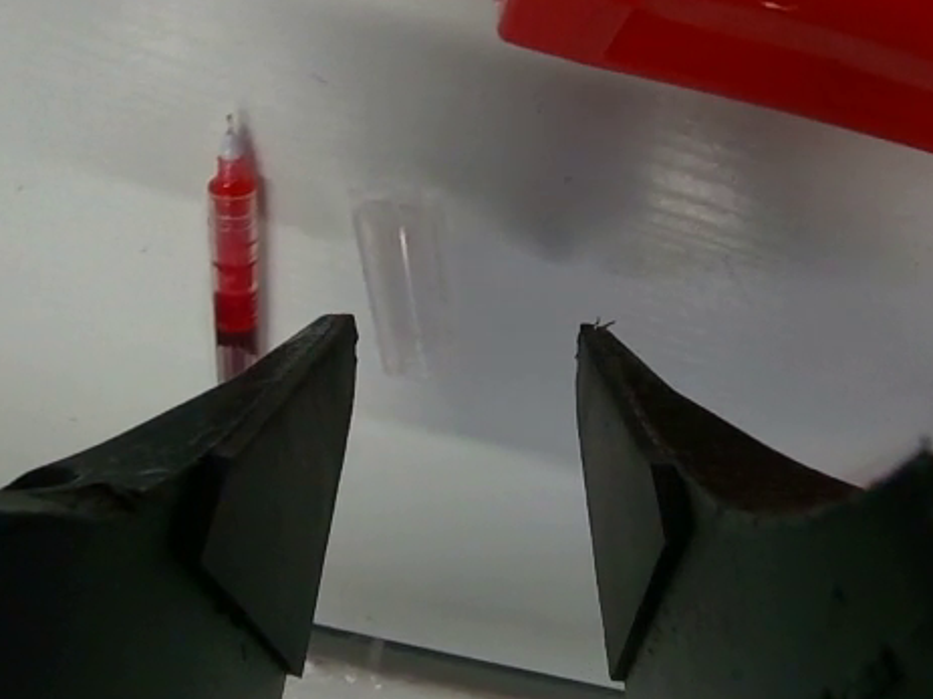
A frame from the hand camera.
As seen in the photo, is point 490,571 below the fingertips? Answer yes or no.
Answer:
Yes
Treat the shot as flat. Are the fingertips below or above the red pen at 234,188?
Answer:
Below
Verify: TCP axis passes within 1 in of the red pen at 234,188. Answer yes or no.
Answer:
No
